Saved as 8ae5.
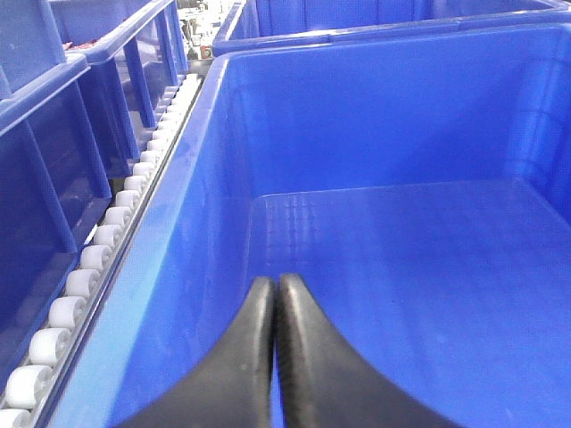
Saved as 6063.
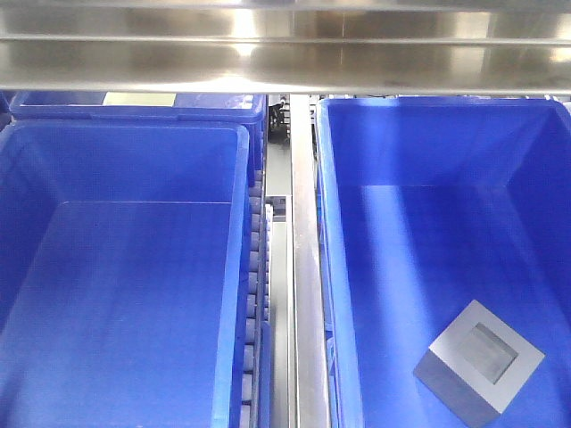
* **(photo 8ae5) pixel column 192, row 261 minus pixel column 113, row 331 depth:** 73 mm.
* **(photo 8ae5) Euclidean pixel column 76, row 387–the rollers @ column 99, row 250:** 347 mm.
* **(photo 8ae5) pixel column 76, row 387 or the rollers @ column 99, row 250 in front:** Pixel column 76, row 387.
